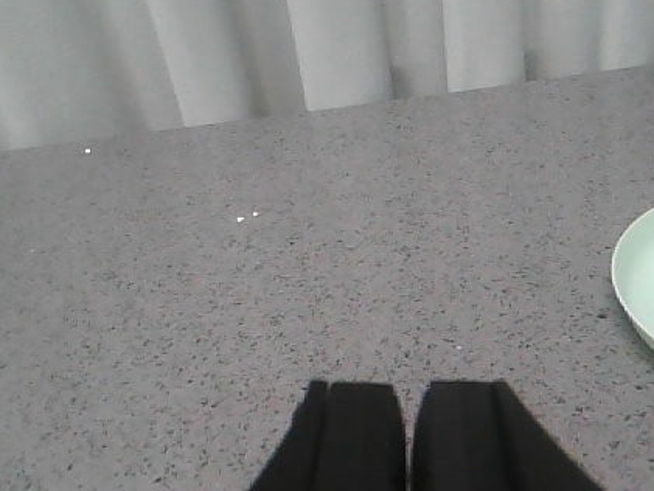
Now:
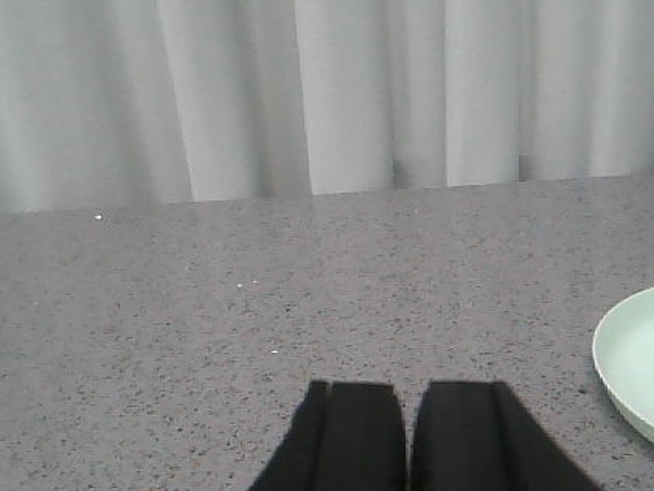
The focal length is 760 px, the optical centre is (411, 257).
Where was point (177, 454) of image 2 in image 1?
[190, 407]
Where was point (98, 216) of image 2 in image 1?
[87, 150]
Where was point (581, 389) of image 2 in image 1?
[601, 313]
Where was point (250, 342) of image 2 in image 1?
[255, 281]
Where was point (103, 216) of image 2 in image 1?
[92, 149]
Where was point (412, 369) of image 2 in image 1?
[423, 301]
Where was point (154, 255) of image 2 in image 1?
[149, 190]
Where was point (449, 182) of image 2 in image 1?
[451, 87]
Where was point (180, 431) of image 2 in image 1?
[191, 382]
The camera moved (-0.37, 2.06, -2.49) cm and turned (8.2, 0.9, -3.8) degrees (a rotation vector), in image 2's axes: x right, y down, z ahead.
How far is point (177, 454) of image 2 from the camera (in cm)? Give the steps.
Same point in image 1: (190, 407)
Lens distortion: small
Corrected for the turn = (190, 407) rotated by (-8.2, -0.9, 3.8) degrees = (155, 509)
Disparity in y = 509 - 454 = 55 px
Pixels from centre = 509 - 257 = 252 px
Depth = (focal length * move down - pixels from centre * move ahead) / disparity = (760 * 2.06 - 252 * (-2.49)) / 55 = (1565.6 - (-627.48)) / 55 = 2193.08 / 55 = 39.9 cm
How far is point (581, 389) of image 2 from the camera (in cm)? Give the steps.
Same point in image 1: (601, 313)
Lens distortion: small
Corrected for the turn = (601, 313) rotated by (-8.2, -0.9, 3.8) degrees = (585, 436)
Disparity in y = 436 - 389 = 47 px
Pixels from centre = 436 - 257 = 179 px
Depth = (focal length * move down - pixels from centre * move ahead) / disparity = (760 * 2.06 - 179 * (-2.49)) / 47 = (1565.6 - (-445.71)) / 47 = 2011.31 / 47 = 42.8 cm
